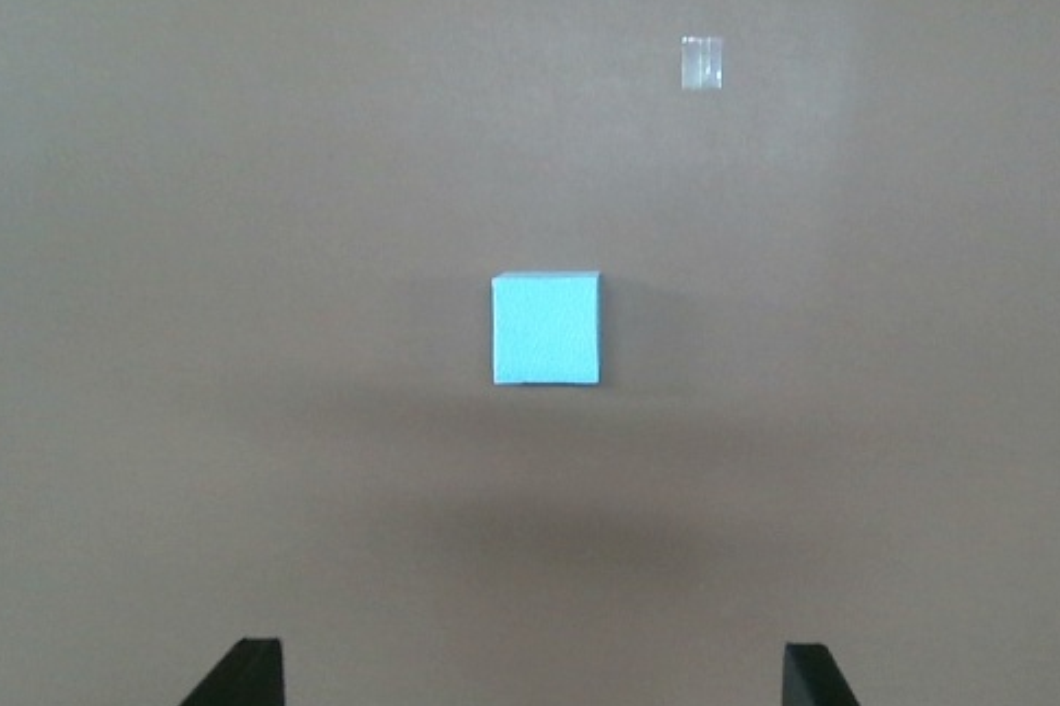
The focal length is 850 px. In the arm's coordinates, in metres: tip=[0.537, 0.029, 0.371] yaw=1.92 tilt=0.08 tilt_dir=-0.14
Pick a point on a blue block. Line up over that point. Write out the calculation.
Blue block: pixel (547, 342)
Where the gripper would land: (594, 359)
Gap right in the image ≈ -0.026 m
Gap up in the image ≈ 0.010 m
Image right, in the arm's axes = (cos(yaw), sin(yaw)) = (cos(1.92), sin(1.92)) = (-0.342, 0.940)
Image up, in the arm's axes = (-sin(yaw), cos(yaw)) = (-0.940, -0.342)
Move = gap right × image right + gap up × image up = -0.026 × (-0.342, 0.940) + 0.010 × (-0.940, -0.342) = (-0.001, -0.028) m
Target = tip + move = (0.537, 0.029) + (-0.001, -0.028) = (0.536, 0.001) m
Distance to move = √((-0.001)² + (-0.028)²) = 0.028 m
Lined up already (within 0.02 m)? 0.028 ≥ 0.02, so no
